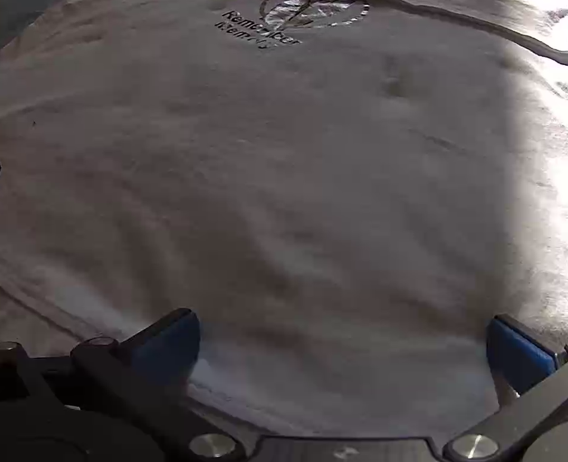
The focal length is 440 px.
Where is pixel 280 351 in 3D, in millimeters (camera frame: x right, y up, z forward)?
(-2, -42, 153)

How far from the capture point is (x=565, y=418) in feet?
0.21

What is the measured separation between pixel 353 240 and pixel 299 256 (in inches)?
0.89

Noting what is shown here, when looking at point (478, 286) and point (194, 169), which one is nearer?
point (478, 286)

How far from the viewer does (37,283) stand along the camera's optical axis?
0.576 ft

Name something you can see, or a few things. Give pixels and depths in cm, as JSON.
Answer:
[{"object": "stitched hem", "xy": [3, 275], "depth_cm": 17.9}]

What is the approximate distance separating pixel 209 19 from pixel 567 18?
283 millimetres

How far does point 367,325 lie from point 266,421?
1.93 inches

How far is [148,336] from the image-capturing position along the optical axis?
0.11 metres

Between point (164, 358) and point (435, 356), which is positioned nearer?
point (164, 358)

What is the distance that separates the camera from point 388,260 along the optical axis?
0.17 metres

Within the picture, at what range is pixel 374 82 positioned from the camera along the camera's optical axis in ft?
0.78

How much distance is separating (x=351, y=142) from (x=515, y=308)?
0.11 m

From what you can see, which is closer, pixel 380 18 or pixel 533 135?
pixel 533 135

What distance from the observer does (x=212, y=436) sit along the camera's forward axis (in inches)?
2.53

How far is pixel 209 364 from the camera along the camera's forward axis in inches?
5.97

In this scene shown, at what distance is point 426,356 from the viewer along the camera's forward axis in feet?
0.48

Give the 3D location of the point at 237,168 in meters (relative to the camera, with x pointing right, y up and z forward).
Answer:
(-0.022, 0.029, 0.204)
